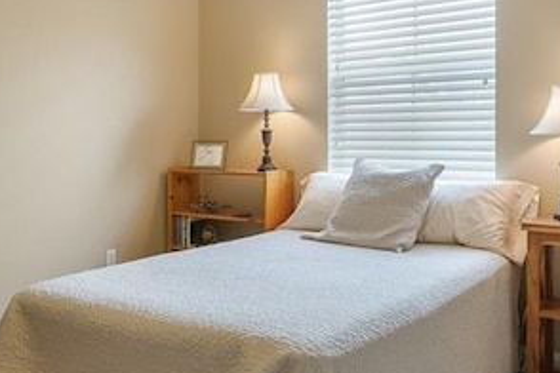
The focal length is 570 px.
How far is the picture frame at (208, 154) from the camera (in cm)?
405.1
